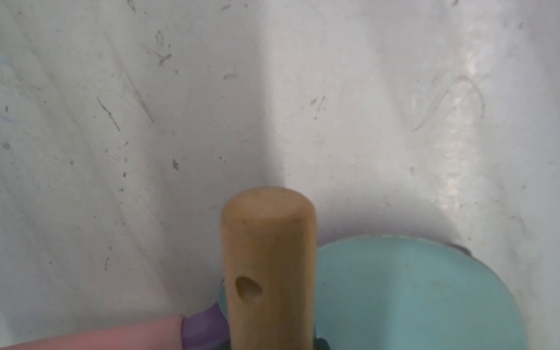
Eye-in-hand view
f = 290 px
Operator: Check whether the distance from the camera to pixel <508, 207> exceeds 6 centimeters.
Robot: Yes.
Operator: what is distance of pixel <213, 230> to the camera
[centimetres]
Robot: 10.6 centimeters.
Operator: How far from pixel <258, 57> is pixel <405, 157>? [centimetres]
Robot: 5.3 centimeters.
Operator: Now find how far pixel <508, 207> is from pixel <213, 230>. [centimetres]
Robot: 9.4 centimeters.
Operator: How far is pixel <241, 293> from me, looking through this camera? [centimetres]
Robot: 6.3 centimeters.
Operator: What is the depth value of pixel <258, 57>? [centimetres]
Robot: 8.8 centimeters.
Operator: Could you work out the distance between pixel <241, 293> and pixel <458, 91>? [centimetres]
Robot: 7.6 centimeters.
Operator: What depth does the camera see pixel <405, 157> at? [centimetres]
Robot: 9.0 centimeters.
